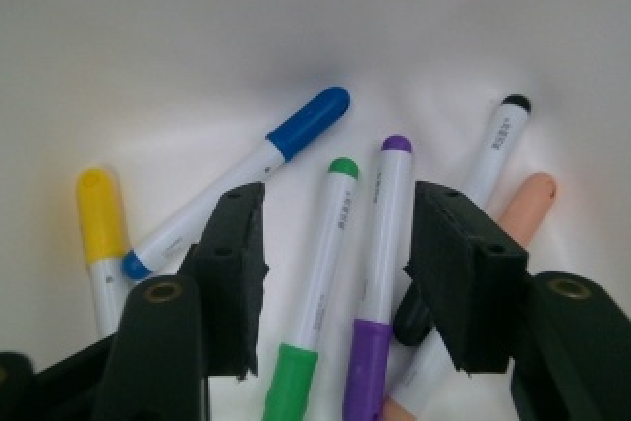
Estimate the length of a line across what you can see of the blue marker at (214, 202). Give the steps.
Real span ≈ 13.4 cm
Edges: (127, 276), (347, 91)
Apparent span = √((347 − 127)² + (276 − 91)²) = 287 px
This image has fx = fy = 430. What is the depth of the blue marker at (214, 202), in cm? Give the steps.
Depth = focal length × real span / apparent span = 430 × 13.4 / 287 = 20.1 cm
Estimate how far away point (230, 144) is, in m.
0.22
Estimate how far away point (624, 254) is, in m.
0.18
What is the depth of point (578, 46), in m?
0.17
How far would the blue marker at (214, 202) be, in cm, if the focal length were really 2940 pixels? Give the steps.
Depth = focal length × real span / apparent span = 2940 × 13.4 / 287 = 137.3 cm
